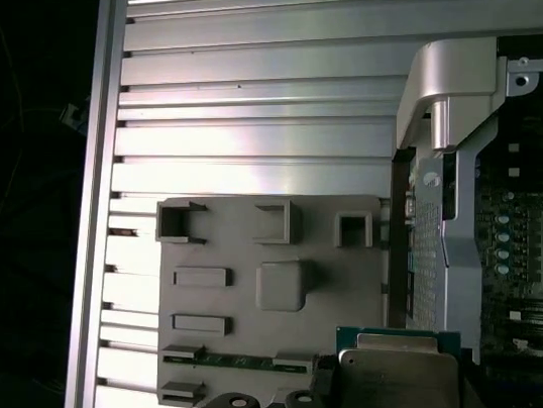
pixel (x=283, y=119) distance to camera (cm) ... 38.4
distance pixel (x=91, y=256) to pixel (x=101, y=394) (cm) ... 13.8
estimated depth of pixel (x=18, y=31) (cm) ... 149.1
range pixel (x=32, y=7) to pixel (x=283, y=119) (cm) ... 155.9
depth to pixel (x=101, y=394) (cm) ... 38.7
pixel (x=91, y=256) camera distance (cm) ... 40.8
